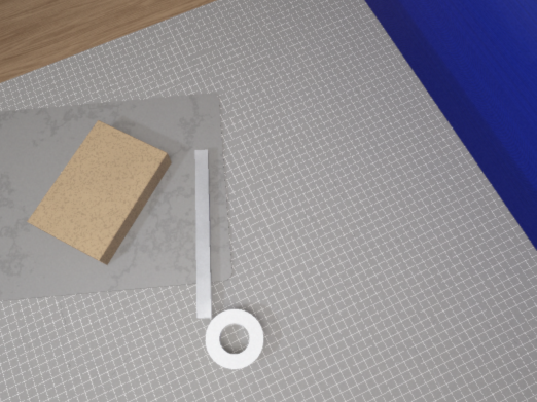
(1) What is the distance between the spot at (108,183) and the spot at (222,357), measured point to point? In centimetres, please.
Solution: 23.3
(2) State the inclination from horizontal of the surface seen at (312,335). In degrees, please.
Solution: 0
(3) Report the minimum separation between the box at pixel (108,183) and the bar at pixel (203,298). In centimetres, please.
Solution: 3.0
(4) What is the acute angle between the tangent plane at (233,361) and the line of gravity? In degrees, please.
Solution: 90
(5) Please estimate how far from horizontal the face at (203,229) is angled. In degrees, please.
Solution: 2
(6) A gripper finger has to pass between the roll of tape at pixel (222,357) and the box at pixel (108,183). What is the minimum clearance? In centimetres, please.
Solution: 13.8
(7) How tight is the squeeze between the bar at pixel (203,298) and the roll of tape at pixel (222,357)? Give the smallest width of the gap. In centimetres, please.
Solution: 0.4
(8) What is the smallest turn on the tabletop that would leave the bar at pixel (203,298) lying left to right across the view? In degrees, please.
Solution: 86
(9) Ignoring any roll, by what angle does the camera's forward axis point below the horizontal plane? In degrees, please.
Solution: 68
